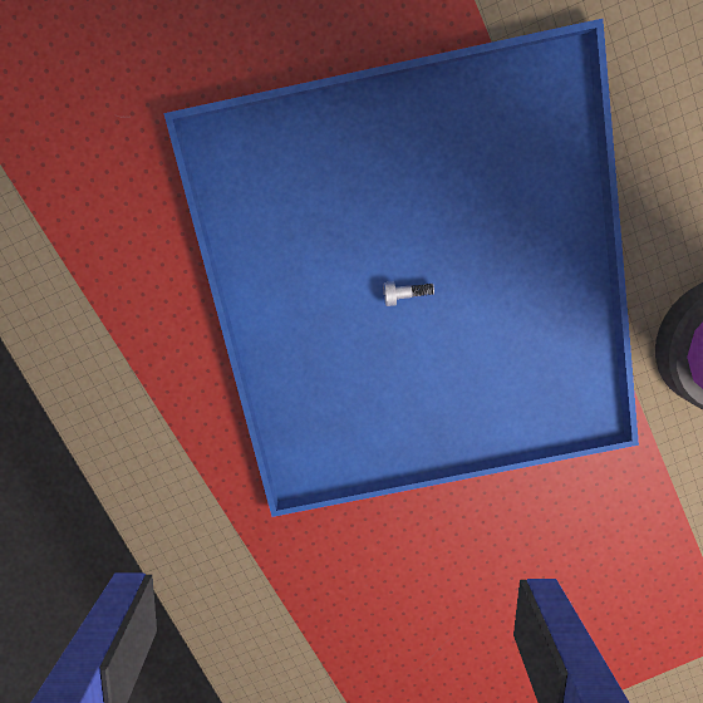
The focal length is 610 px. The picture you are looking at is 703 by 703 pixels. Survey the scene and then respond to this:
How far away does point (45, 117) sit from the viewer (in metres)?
0.366

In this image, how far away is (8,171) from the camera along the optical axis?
373 mm

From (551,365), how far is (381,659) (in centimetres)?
26.2

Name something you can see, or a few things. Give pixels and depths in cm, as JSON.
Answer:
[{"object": "tray", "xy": [417, 206], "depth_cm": 38.2}, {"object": "bolt", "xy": [404, 291], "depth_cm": 38.4}]

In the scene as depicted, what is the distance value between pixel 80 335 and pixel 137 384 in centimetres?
4.8

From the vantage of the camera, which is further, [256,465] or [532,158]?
[256,465]

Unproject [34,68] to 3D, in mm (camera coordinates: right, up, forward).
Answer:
(-185, 166, 358)

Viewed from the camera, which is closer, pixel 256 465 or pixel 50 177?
pixel 50 177

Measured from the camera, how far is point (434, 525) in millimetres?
445

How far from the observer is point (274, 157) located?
37.2 cm

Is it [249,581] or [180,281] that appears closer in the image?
[180,281]

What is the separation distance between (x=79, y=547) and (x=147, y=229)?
573 mm

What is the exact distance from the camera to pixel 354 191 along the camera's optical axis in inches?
14.90

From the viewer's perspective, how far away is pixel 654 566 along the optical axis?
45.9cm

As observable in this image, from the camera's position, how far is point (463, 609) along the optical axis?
46.4 cm

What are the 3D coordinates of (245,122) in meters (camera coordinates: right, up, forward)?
(-0.063, 0.137, 0.366)

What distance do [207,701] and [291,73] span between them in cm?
92.7

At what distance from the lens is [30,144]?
0.369 m
